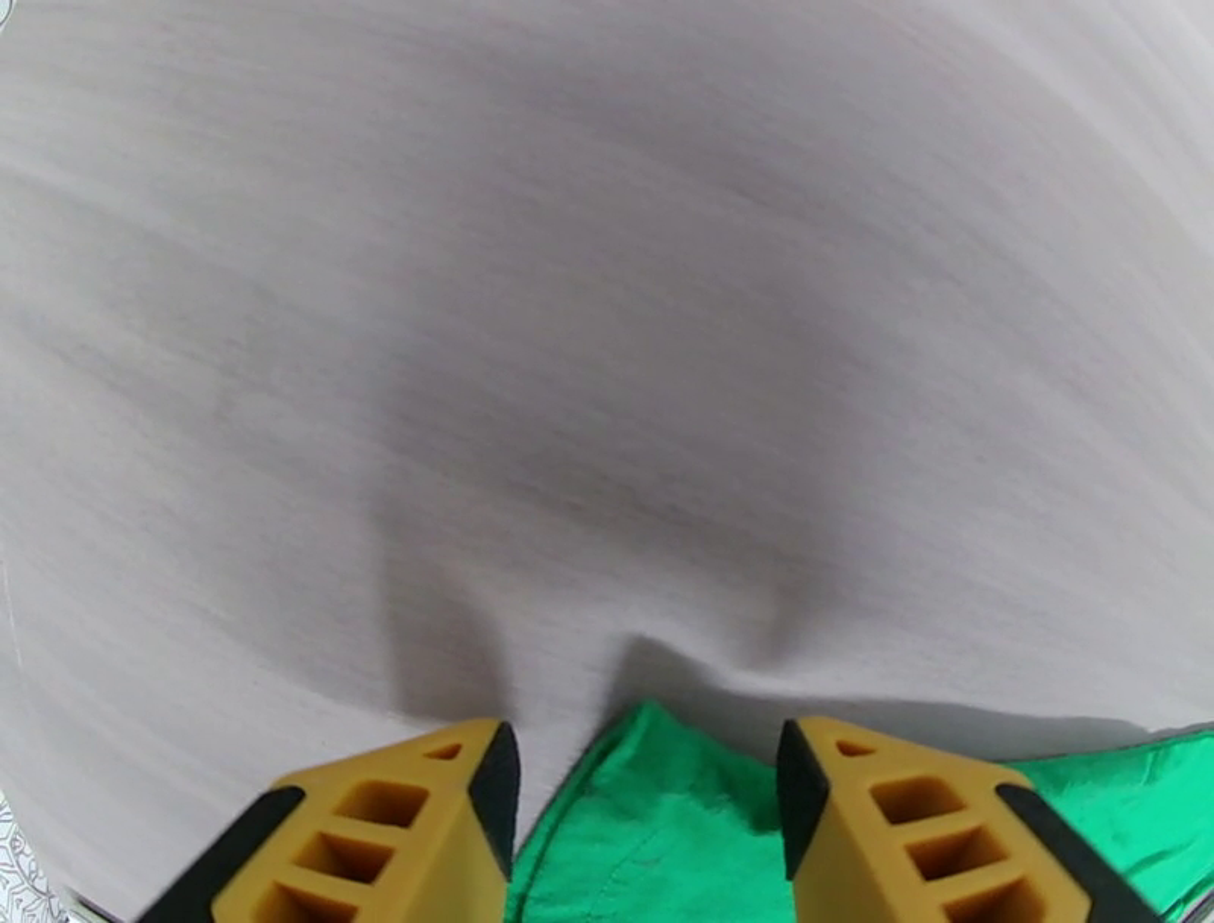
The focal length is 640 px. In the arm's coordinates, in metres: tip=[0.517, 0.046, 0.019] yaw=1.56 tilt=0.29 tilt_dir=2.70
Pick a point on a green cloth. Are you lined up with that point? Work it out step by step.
Green cloth: at (659, 828)
Spot straight below the gripper: (633, 737)
Gap right in the picture ≈ 0.005 m
Gap up in the picture ≈ -0.023 m
Picture right, in the arm's axes = (cos(yaw), sin(yaw)) = (cos(1.56), sin(1.56)) = (0.011, 1.000)
Picture up, in the arm's axes = (-sin(yaw), cos(yaw)) = (-1.000, 0.011)
Move = gap right * picture right + gap up * picture up = 0.005 * (0.011, 1.000) + (-0.023) * (-1.000, 0.011) = (0.023, 0.005) m
Goal = tip + move = (0.517, 0.046) + (0.023, 0.005) = (0.540, 0.051) m
Length of the move = sqrt(0.023^2 + 0.005^2) = 0.024 m
Lined up (within 0.02 m)? 0.024 >= 0.02, so no
